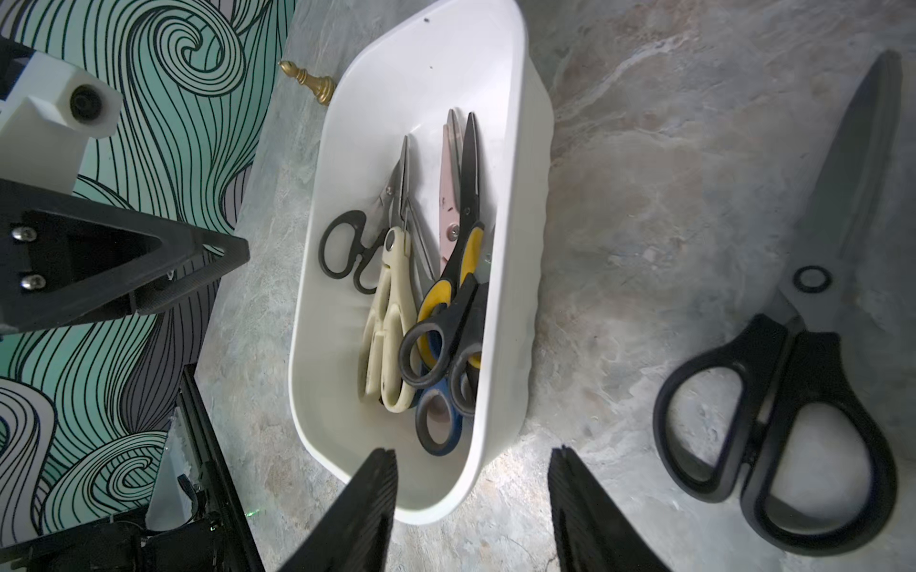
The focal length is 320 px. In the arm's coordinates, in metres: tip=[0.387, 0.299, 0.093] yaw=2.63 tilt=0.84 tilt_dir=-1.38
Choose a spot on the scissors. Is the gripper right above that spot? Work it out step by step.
Scissors: pixel (392, 311)
Where the gripper would land: (571, 407)
Error right in the picture ≈ -0.113 m
Error up in the picture ≈ 0.049 m
Picture right, in the arm's axes = (cos(yaw), sin(yaw)) = (cos(2.63), sin(2.63)) = (-0.872, 0.490)
Picture up, in the arm's axes = (-sin(yaw), cos(yaw)) = (-0.490, -0.872)
Move = error right × picture right + error up × picture up = -0.113 × (-0.872, 0.490) + 0.049 × (-0.490, -0.872) = (0.075, -0.098) m
Target = tip + move = (0.387, 0.299) + (0.075, -0.098) = (0.462, 0.201) m
Length of the move = √(0.075² + (-0.098)²) = 0.123 m
Lined up (within 0.02 m)? 0.123 ≥ 0.02, so no
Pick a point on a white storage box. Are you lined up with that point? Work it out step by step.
White storage box: pixel (453, 58)
Where the gripper would land: (571, 407)
Error right in the picture ≈ -0.057 m
Error up in the picture ≈ 0.196 m
Picture right, in the arm's axes = (cos(yaw), sin(yaw)) = (cos(2.63), sin(2.63)) = (-0.872, 0.490)
Picture up, in the arm's axes = (-sin(yaw), cos(yaw)) = (-0.490, -0.872)
Move = error right × picture right + error up × picture up = -0.057 × (-0.872, 0.490) + 0.196 × (-0.490, -0.872) = (-0.046, -0.199) m
Target = tip + move = (0.387, 0.299) + (-0.046, -0.199) = (0.341, 0.100) m
Length of the move = √((-0.046)² + (-0.199)²) = 0.204 m
Lined up (within 0.02 m)? 0.204 ≥ 0.02, so no
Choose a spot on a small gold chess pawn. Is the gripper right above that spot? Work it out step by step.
Small gold chess pawn: pixel (322, 86)
Where the gripper would land: (571, 407)
Error right in the picture ≈ -0.261 m
Error up in the picture ≈ 0.285 m
Picture right, in the arm's axes = (cos(yaw), sin(yaw)) = (cos(2.63), sin(2.63)) = (-0.872, 0.490)
Picture up, in the arm's axes = (-sin(yaw), cos(yaw)) = (-0.490, -0.872)
Move = error right × picture right + error up × picture up = -0.261 × (-0.872, 0.490) + 0.285 × (-0.490, -0.872) = (0.088, -0.376) m
Target = tip + move = (0.387, 0.299) + (0.088, -0.376) = (0.475, -0.077) m
Length of the move = √(0.088² + (-0.376)²) = 0.386 m
Lined up (within 0.02 m)? 0.386 ≥ 0.02, so no
